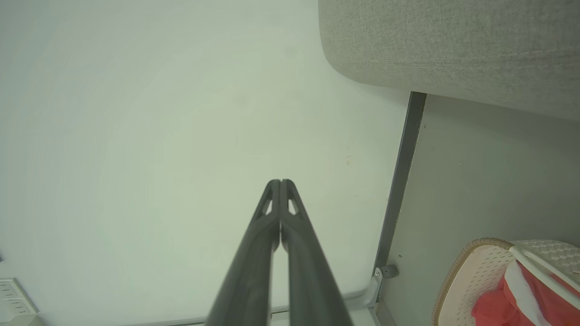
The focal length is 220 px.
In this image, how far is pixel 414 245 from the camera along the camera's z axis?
677 mm

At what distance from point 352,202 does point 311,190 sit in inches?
5.90

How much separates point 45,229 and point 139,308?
15.74 inches

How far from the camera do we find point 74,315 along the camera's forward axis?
2.320 ft

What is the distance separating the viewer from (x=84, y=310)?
0.709 metres

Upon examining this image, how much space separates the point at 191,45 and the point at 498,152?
0.658 meters

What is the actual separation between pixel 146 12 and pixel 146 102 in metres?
0.180

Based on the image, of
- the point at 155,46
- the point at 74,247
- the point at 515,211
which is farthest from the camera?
the point at 74,247

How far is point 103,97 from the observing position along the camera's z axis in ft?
1.528

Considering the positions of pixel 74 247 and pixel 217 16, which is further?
pixel 74 247

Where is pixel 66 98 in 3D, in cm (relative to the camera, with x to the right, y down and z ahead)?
(-48.2, -14.2, 45.0)

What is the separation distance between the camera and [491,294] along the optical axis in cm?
37.9

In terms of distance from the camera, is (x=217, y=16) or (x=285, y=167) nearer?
(x=217, y=16)

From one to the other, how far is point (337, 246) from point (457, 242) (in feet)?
1.189

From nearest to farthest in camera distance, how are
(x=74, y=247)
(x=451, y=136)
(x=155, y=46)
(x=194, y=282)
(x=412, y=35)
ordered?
1. (x=412, y=35)
2. (x=155, y=46)
3. (x=451, y=136)
4. (x=74, y=247)
5. (x=194, y=282)

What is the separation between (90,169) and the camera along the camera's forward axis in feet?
1.719

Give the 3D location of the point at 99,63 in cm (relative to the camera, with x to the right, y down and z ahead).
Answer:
(-39.4, -21.0, 43.8)

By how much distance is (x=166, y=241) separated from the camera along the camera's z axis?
65.0cm

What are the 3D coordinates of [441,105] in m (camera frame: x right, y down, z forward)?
(0.380, -0.145, 0.534)

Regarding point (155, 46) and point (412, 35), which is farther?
point (155, 46)

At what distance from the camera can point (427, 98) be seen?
0.572 m

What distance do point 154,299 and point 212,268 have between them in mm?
244

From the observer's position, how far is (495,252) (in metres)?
0.342
